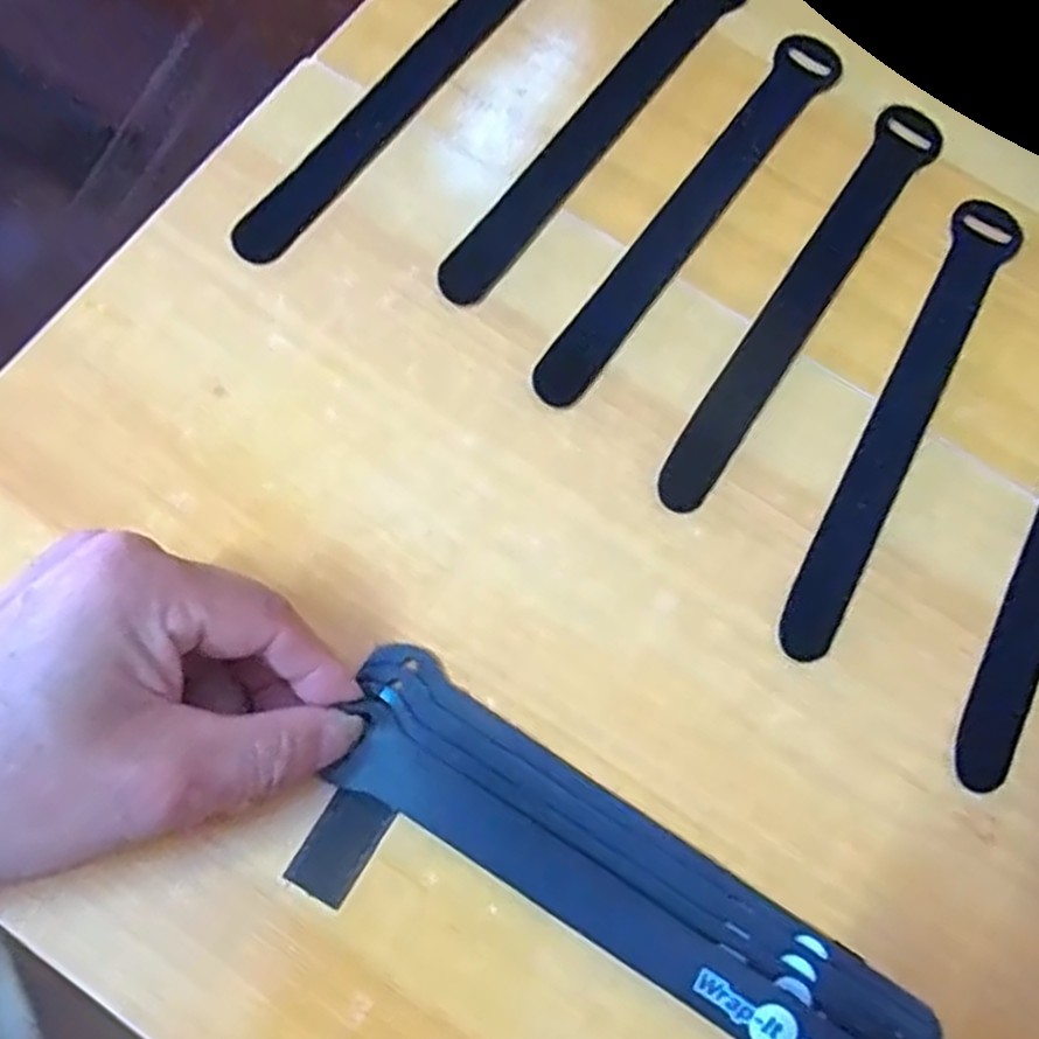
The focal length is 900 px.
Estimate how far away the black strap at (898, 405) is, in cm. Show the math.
Edges: (999, 206), (785, 654)
True size ≈ 17.8 cm
Size in the image = √((999 - 785)² + (654 - 206)²) = 496 px
Depth = focal length × true size / size in the image = 900 × 17.8 / 496 = 32.3 cm
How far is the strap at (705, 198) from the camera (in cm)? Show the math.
Edges: (823, 43), (539, 397)
True size ≈ 17.2 cm
Size in the image = √((823 - 539)² + (397 - 43)²) = 454 px
Depth = focal length × true size / size in the image = 900 × 17.2 / 454 = 34.1 cm
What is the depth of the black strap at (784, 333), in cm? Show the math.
Edges: (924, 114), (661, 502)
True size ≈ 17.3 cm
Size in the image = √((924 - 661)² + (502 - 114)²) = 469 px
Depth = focal length × true size / size in the image = 900 × 17.3 / 469 = 33.2 cm
